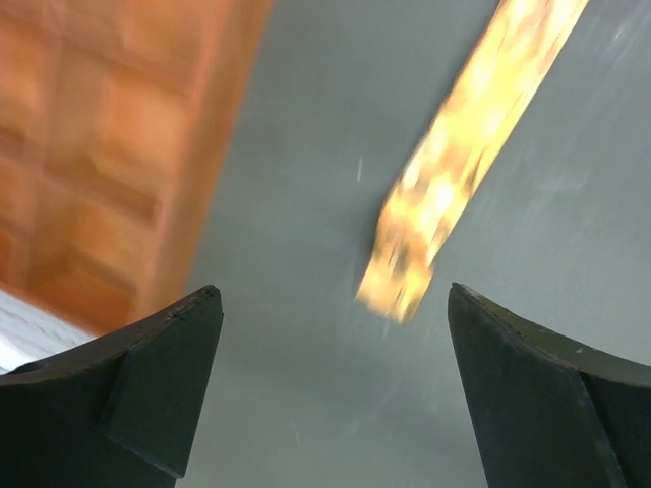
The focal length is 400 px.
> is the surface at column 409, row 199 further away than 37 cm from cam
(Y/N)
N
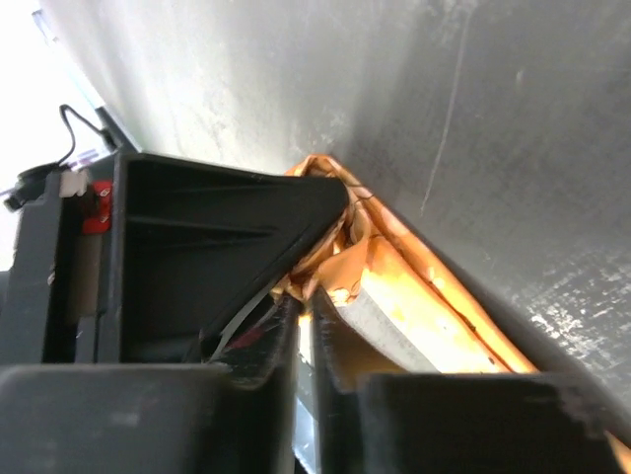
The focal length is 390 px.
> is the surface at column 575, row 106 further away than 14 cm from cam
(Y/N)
N
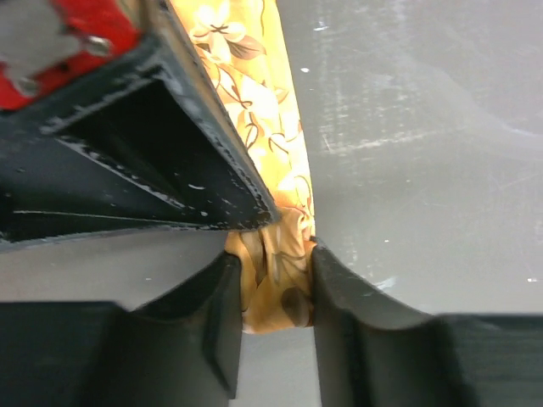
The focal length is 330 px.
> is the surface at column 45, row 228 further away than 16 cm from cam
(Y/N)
N
